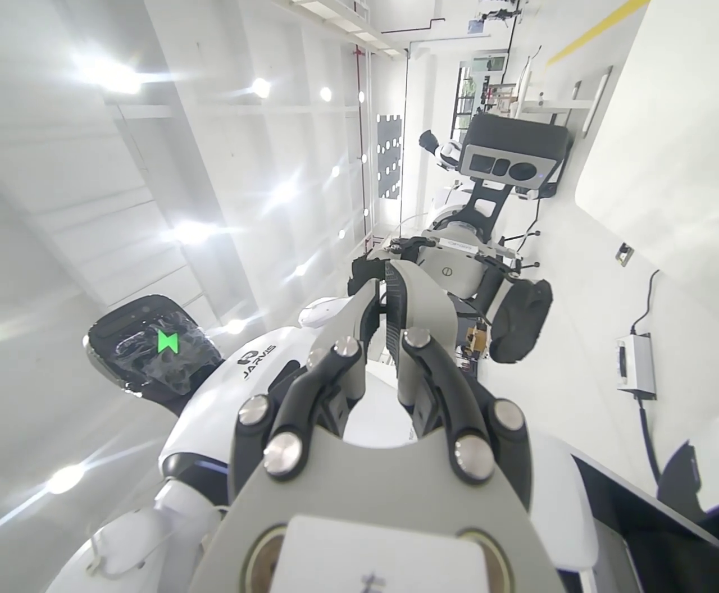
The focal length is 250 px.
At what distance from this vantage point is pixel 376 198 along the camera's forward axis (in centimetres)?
819.8

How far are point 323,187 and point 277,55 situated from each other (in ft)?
8.608

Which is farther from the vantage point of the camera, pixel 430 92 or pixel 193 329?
pixel 430 92

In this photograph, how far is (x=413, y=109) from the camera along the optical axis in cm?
697.5

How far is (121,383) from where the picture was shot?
46.4cm

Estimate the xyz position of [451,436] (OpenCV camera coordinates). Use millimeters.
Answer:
(18, 41, 64)

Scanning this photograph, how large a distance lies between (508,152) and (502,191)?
0.212 ft

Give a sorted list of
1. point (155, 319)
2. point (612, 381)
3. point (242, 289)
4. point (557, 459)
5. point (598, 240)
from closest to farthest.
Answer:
point (557, 459) < point (155, 319) < point (612, 381) < point (598, 240) < point (242, 289)

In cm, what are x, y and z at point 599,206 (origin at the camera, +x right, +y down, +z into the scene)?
(40.1, -13.0, 46.1)

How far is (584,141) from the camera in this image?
2183mm

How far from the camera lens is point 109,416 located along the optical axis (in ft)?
10.311

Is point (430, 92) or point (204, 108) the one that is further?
point (430, 92)

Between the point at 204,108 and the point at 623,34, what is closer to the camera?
the point at 623,34

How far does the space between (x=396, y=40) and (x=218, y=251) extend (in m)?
7.035

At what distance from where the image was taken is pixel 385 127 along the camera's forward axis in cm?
738.4

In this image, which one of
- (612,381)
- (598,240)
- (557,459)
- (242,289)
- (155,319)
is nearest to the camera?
(557,459)

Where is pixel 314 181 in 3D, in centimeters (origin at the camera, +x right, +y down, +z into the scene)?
(-165.6, -239.2, 619.9)

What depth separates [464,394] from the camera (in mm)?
75

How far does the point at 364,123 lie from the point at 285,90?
2708 mm

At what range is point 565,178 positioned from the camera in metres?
2.429

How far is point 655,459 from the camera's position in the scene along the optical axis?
1014 mm

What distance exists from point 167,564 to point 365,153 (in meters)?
8.420

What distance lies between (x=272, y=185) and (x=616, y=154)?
5.768 meters
